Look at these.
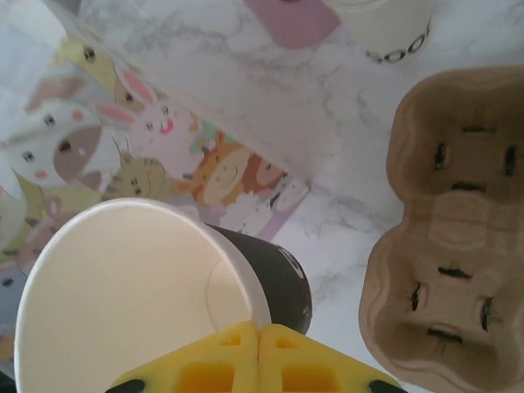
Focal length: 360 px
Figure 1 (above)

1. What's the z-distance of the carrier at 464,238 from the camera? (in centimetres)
around 23.0 centimeters
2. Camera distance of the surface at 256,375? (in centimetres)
around 6.5 centimeters
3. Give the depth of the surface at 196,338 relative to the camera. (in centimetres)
around 16.8 centimeters
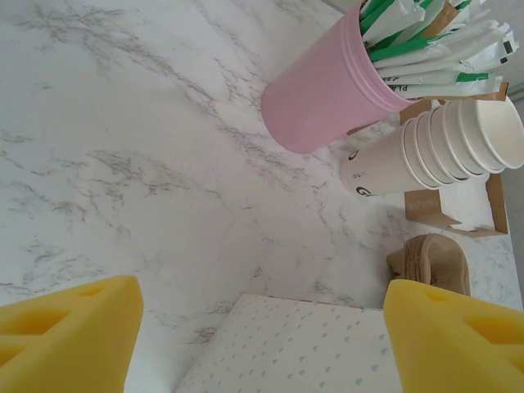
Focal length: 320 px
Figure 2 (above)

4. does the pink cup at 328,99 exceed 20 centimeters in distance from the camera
yes
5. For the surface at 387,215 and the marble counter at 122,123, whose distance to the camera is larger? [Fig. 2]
the surface at 387,215
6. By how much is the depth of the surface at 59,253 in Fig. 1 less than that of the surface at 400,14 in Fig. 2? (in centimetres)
10.9 centimeters
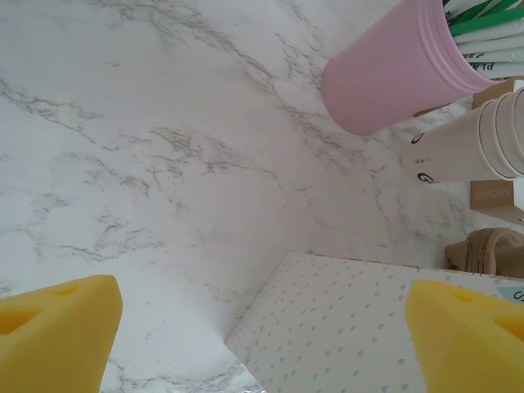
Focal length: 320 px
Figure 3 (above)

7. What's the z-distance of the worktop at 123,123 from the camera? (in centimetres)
around 28.5 centimeters
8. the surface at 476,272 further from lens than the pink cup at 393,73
yes
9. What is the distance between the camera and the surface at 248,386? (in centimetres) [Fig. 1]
around 6.2 centimeters
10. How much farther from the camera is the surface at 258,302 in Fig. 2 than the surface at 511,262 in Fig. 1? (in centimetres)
6.7 centimeters
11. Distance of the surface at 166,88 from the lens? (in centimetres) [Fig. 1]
around 20.6 centimeters
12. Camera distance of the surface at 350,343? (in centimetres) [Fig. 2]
around 17.3 centimeters
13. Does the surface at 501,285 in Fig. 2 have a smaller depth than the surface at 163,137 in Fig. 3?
no
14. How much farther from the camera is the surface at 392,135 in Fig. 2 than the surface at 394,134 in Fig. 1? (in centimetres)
10.4 centimeters
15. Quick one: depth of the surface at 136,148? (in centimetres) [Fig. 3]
around 28.7 centimeters
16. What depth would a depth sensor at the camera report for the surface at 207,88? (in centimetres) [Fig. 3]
around 32.2 centimeters
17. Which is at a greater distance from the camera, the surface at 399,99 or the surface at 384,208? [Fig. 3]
the surface at 384,208
